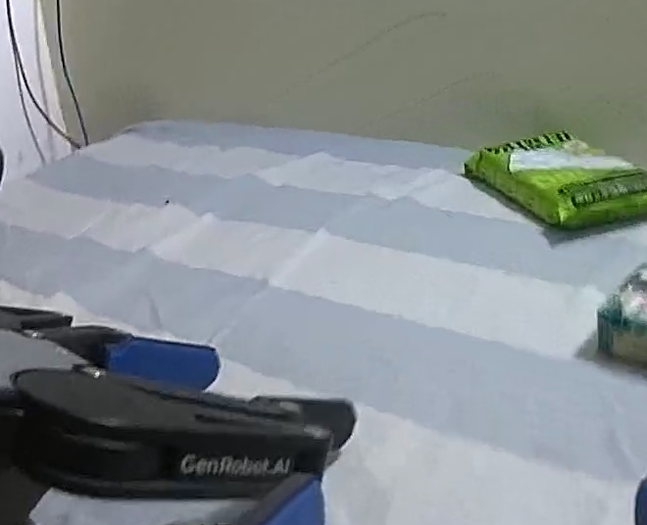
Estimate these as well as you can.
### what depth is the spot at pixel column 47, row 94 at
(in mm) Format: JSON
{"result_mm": 802}

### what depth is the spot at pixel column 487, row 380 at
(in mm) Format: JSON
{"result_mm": 286}

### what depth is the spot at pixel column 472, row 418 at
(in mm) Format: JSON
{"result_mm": 268}

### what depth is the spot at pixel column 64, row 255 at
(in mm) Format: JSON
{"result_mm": 459}

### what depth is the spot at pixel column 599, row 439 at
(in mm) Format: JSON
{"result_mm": 246}

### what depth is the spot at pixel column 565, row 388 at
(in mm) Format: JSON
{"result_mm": 275}

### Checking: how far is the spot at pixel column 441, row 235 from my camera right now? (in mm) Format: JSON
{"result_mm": 408}

